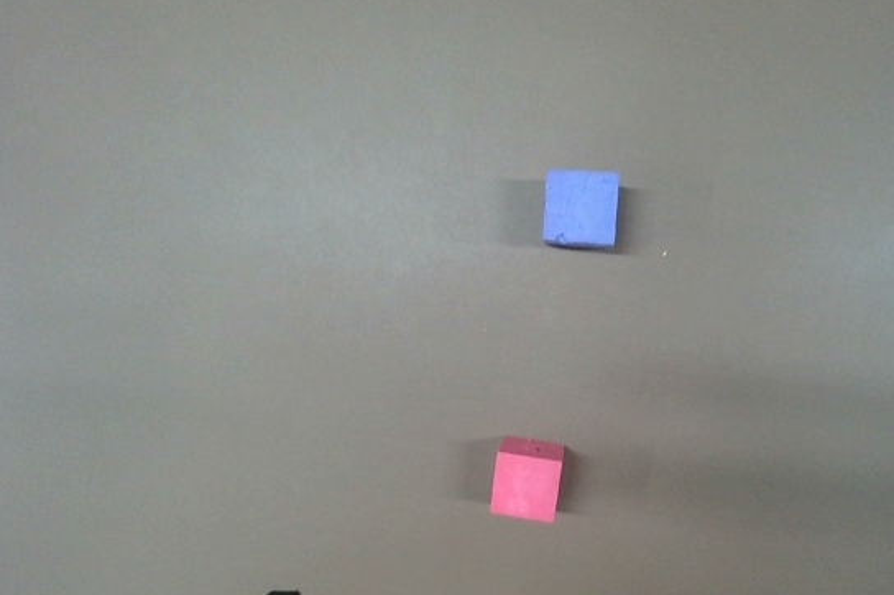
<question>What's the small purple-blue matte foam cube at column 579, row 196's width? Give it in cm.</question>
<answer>About 6.0 cm.</answer>
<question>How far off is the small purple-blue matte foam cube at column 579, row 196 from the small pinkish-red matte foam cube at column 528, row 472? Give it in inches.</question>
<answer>About 9.7 in.</answer>
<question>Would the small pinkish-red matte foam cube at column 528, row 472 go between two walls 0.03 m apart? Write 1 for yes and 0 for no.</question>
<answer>0</answer>
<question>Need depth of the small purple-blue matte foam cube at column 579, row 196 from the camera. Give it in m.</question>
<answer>About 0.536 m.</answer>
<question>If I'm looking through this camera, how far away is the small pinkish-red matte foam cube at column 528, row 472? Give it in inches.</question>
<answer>About 22.8 in.</answer>
